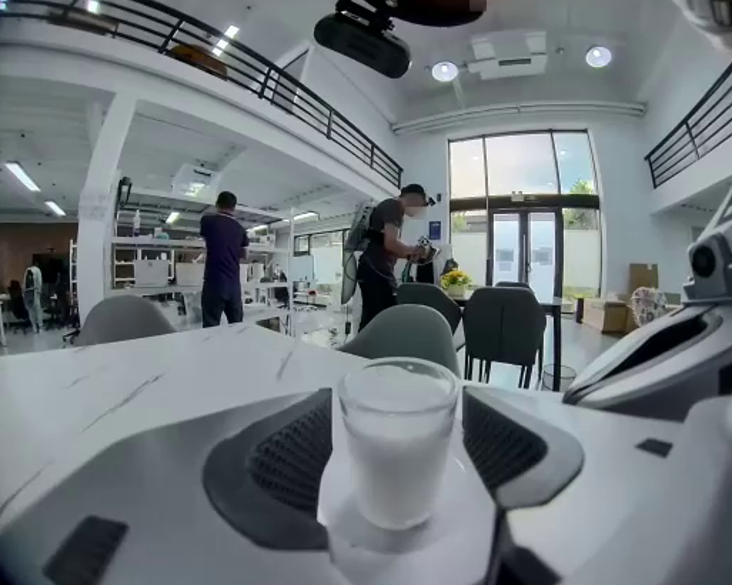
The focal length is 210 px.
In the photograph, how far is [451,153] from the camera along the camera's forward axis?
186.41 inches

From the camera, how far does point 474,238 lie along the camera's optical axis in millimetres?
4683

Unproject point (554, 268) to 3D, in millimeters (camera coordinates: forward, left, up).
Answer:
(3663, -4128, 480)

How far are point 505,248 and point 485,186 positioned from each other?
64.60 inches

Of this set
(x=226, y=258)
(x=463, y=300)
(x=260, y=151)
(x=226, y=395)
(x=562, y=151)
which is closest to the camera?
(x=226, y=395)

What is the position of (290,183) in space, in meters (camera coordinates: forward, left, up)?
(4.300, 1.691, 2.334)

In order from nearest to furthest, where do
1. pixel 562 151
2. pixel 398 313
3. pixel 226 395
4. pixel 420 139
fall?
pixel 226 395
pixel 398 313
pixel 562 151
pixel 420 139

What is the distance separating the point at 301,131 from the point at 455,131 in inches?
167.79

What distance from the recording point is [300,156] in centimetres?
270.3

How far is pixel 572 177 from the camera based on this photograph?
10.274ft

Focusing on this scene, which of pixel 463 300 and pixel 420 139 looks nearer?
pixel 463 300

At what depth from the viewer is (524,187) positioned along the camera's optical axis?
383.9 centimetres

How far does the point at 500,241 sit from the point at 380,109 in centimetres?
466.0

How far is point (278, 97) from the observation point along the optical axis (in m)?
2.60

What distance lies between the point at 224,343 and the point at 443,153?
616.6 centimetres

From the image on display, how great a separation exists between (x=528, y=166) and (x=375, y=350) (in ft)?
18.84

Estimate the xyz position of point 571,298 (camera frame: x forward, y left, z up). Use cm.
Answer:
(342.3, -439.9, -20.6)

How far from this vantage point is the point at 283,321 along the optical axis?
10.351 feet

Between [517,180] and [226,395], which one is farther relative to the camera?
[517,180]

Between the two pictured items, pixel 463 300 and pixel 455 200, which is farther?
pixel 455 200

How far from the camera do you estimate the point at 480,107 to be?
145.36 inches

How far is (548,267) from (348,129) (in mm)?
5357

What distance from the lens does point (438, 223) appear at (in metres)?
5.01
